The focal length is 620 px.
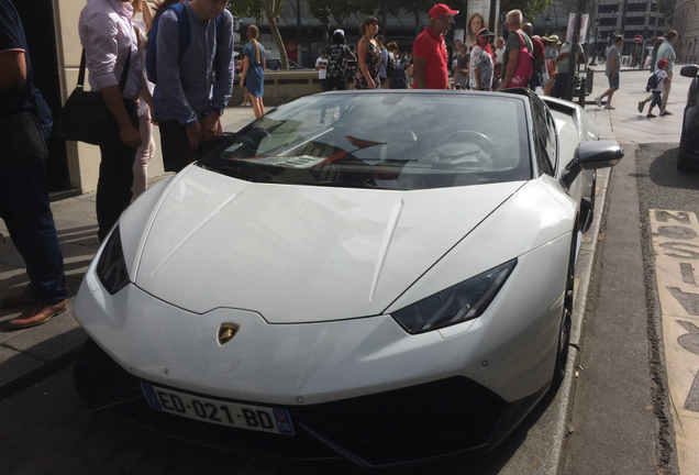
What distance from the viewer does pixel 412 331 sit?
6.13ft

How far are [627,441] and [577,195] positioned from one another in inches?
57.4

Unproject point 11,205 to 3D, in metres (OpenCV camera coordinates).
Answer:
(-1.66, -0.16, 3.07)

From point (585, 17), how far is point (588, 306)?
13173 mm

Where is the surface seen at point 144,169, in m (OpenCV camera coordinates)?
(-1.49, -0.49, 4.53)

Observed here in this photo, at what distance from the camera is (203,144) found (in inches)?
133

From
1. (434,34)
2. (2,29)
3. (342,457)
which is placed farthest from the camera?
(434,34)

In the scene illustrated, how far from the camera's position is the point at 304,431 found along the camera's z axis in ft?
5.90

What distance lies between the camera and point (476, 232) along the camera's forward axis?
2217 millimetres

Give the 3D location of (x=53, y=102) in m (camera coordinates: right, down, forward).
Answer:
(-2.69, -1.22, 5.68)

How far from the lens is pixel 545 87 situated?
600 inches

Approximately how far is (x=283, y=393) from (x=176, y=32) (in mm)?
2775

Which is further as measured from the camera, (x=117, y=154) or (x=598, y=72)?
(x=598, y=72)

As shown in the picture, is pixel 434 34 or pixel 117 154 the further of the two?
pixel 434 34

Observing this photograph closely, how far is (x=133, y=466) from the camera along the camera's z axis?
217 cm

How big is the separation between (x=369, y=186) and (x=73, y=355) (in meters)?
1.62

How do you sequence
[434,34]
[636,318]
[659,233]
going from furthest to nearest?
[434,34] > [659,233] > [636,318]

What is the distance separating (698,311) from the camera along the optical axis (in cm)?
360

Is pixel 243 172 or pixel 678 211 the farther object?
pixel 678 211

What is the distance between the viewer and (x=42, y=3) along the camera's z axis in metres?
5.49

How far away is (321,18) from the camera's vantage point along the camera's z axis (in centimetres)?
2247

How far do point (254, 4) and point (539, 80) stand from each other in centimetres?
3010

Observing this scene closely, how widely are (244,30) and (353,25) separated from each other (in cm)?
1305
